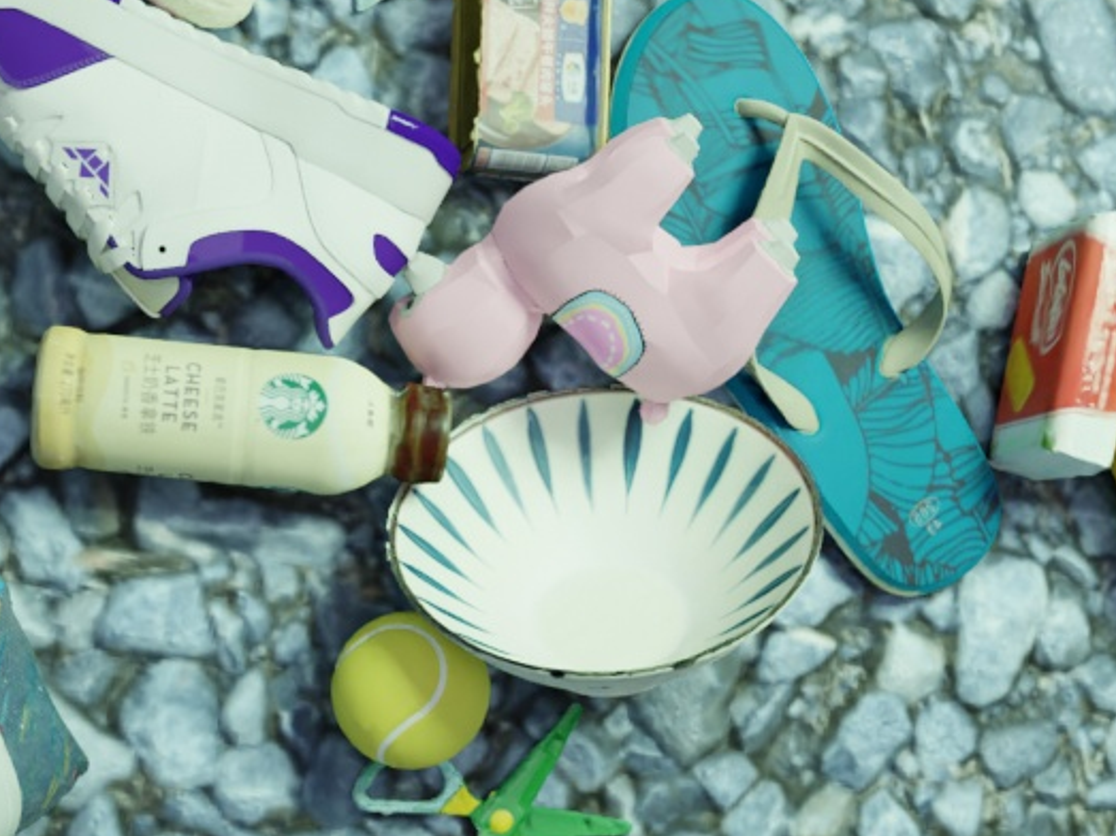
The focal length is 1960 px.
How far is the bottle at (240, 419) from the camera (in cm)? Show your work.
Edge pixels: (32, 395), (447, 432)
Real size ~ 16.7 cm
Size in pixels = sqrt((447 - 32)**2 + (432 - 395)**2) = 417 px
Depth = focal length * real size / size in pixels = 1960 * 16.7 / 417 = 78.5 cm
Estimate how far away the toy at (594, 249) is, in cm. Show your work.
Edge pixels: (416, 370), (699, 125)
Real size ~ 15.5 cm
Size in pixels = sqrt((699 - 416)**2 + (370 - 125)**2) = 374 px
Depth = focal length * real size / size in pixels = 1960 * 15.5 / 374 = 81.2 cm
